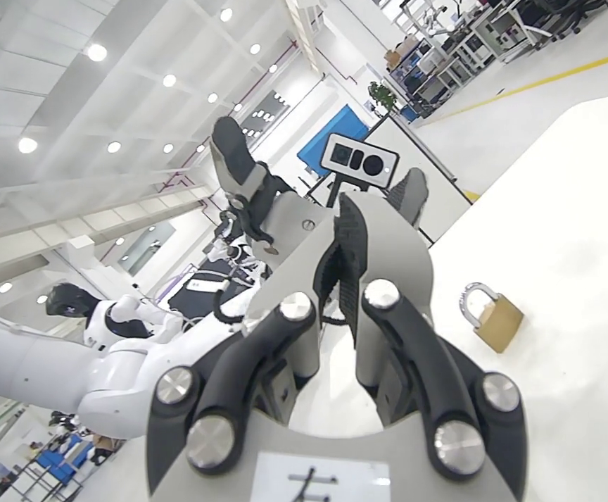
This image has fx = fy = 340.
- estimated depth of the spot at pixel (138, 153): 5.17 metres
- depth at the brass padlock located at (497, 320): 0.30 metres
- estimated depth of the spot at pixel (240, 20): 4.43 metres
- the spot at pixel (166, 179) distance from lens: 6.04 metres
- depth reading for the spot at pixel (224, 369): 0.07 metres
- camera range to the spot at pixel (525, 362): 0.27 metres
- depth to the spot at pixel (172, 222): 5.98 metres
- the spot at pixel (129, 10) camera range: 3.08 metres
